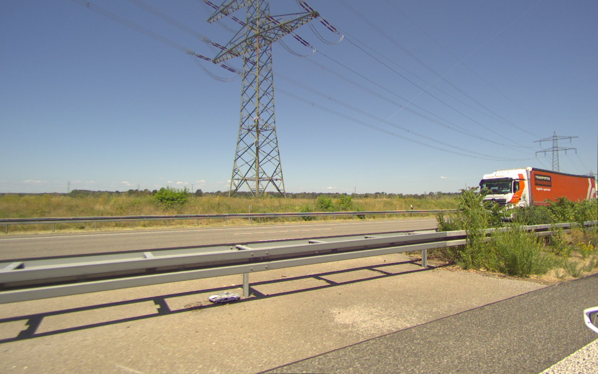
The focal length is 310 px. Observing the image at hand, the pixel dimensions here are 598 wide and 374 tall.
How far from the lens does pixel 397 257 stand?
283 inches

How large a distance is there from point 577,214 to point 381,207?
2421 cm

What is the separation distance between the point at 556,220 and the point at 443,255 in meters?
4.65

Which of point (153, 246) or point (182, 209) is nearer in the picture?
point (153, 246)

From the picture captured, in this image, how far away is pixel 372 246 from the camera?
211 inches

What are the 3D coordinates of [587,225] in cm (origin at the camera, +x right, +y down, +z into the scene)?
(831, 102, 891)

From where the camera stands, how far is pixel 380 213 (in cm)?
3288

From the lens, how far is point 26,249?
9.10m

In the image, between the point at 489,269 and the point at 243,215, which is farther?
the point at 243,215

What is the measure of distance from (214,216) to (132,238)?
1202 cm

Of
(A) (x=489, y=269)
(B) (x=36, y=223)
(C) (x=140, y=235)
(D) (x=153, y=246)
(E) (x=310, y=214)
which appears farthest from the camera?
(E) (x=310, y=214)

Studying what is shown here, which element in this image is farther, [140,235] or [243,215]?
[243,215]

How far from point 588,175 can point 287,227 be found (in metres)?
32.8

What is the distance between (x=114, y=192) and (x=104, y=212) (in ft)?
9.77

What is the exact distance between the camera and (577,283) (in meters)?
5.14

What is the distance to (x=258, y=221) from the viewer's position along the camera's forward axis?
23114 millimetres

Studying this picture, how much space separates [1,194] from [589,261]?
100 feet

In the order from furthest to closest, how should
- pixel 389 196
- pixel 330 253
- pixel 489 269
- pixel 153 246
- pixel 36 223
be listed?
pixel 389 196 > pixel 36 223 > pixel 153 246 > pixel 489 269 > pixel 330 253

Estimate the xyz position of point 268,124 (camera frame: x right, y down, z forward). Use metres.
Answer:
(-4.87, -9.27, 45.82)

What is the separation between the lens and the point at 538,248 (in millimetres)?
6931

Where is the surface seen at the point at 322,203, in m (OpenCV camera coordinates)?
(2.10, 1.41, 30.75)

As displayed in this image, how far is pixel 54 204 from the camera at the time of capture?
20.6 metres

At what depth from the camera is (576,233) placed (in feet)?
28.0
